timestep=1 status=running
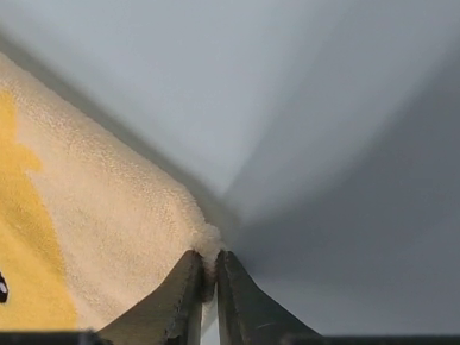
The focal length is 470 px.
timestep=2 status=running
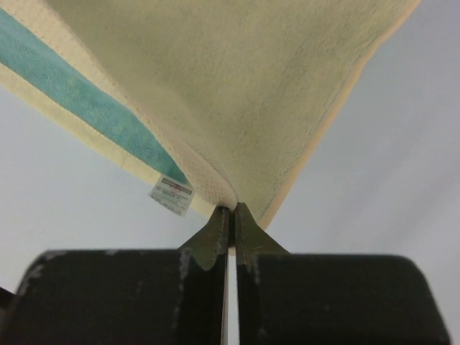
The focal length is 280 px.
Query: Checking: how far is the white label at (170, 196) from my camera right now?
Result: 21.8 centimetres
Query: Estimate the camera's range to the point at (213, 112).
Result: 20.2 centimetres
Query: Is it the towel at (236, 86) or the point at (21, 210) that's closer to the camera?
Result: the towel at (236, 86)
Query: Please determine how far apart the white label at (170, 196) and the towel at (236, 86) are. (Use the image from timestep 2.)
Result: 9.8 centimetres
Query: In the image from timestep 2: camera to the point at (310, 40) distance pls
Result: 19.6 centimetres
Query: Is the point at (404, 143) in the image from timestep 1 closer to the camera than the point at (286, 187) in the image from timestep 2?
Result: yes
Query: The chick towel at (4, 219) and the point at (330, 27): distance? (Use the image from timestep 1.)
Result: 16.6 centimetres
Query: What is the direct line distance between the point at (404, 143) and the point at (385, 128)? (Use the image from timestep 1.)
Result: 0.7 centimetres
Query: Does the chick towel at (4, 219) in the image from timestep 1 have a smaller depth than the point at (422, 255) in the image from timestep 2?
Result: yes
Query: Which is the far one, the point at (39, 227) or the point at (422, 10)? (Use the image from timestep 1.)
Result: the point at (39, 227)
